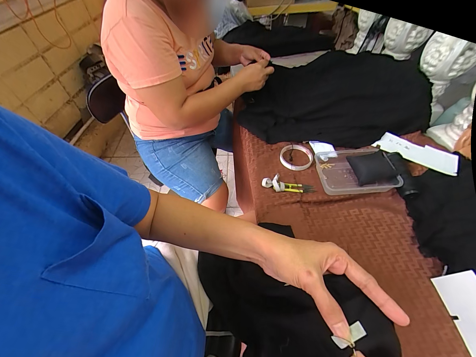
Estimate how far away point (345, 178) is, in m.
0.49
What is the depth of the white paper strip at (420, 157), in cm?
53.7
